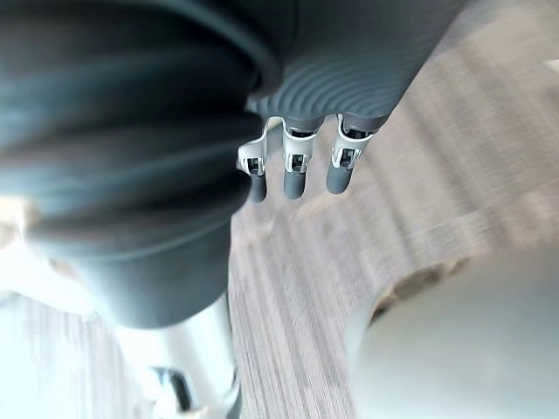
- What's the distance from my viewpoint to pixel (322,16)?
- 55mm.
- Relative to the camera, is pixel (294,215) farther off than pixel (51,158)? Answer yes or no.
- Yes.
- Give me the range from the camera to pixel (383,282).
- 545mm.
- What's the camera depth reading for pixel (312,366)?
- 602mm.
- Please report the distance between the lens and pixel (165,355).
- 63mm.
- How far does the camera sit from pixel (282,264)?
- 677mm.
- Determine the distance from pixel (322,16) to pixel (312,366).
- 668mm.
